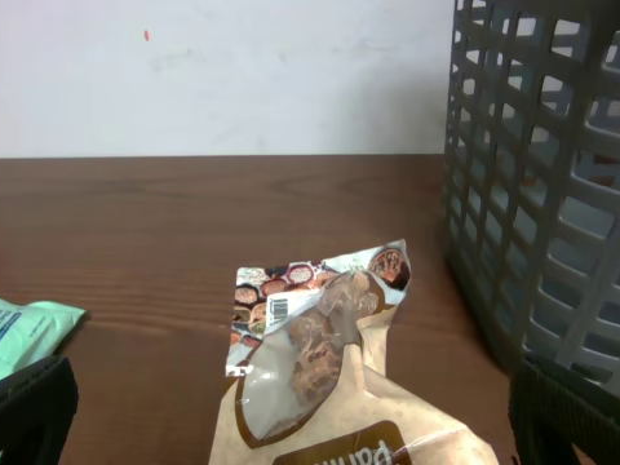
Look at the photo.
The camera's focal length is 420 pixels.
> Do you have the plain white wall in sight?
yep
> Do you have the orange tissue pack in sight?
nope
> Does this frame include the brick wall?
nope
